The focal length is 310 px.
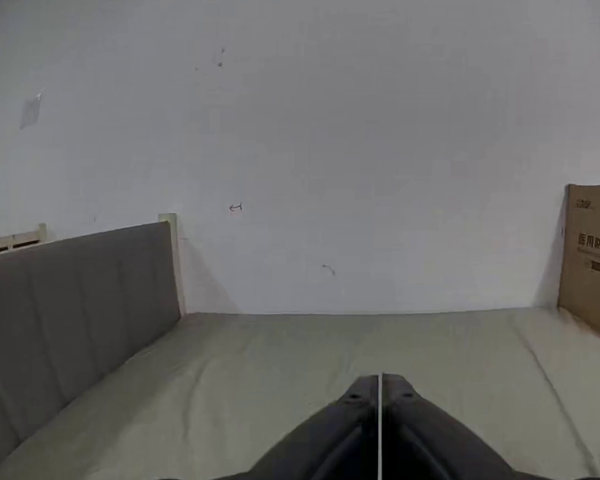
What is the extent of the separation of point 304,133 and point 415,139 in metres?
0.389

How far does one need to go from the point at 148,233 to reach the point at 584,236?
1.540 metres

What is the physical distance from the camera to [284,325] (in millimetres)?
1041

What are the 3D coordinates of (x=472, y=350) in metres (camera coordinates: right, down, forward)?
(0.459, 0.306, 0.719)

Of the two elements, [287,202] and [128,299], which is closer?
[128,299]

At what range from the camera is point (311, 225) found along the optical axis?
1097mm

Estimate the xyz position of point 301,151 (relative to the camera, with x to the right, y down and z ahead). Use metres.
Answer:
(-0.003, -0.309, 1.070)

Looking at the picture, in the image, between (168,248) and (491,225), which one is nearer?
(491,225)

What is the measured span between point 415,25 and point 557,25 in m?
0.652

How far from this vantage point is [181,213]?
1181 mm

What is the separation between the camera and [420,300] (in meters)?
1.058

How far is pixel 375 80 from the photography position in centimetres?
98.8

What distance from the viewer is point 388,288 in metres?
1.074

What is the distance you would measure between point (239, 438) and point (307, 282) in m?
0.680

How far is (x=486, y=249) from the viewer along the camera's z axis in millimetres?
990

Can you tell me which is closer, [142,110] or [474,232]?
[474,232]

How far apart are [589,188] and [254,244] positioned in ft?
4.105

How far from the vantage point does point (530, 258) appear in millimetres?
958

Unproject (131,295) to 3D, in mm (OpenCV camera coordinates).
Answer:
(-529, 160, 881)

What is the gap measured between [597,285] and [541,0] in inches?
47.96

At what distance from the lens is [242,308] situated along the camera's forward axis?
3.883 feet
